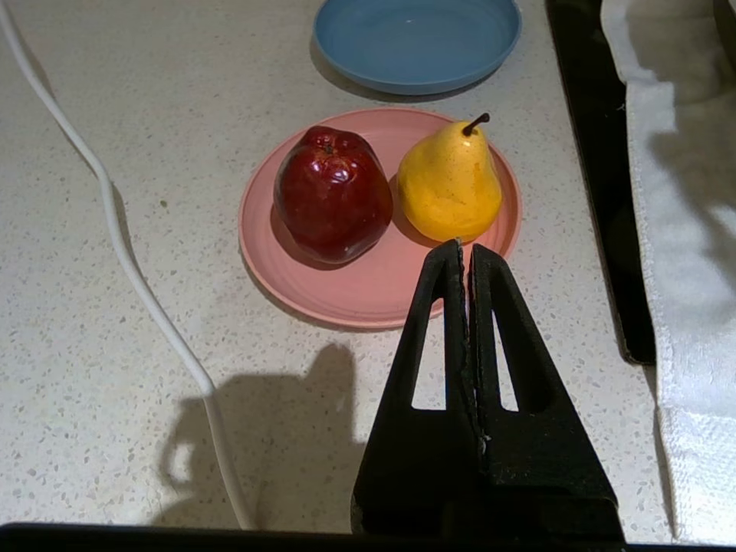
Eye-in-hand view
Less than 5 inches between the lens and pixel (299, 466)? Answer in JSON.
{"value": false}

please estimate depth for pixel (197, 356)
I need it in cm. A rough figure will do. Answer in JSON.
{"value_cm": 33}

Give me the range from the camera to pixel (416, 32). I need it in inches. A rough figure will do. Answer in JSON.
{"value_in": 20}

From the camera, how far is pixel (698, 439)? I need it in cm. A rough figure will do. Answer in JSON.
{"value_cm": 27}

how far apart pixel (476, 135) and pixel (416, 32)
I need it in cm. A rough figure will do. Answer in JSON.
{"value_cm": 27}

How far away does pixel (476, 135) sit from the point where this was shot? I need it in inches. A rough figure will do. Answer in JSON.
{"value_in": 12}

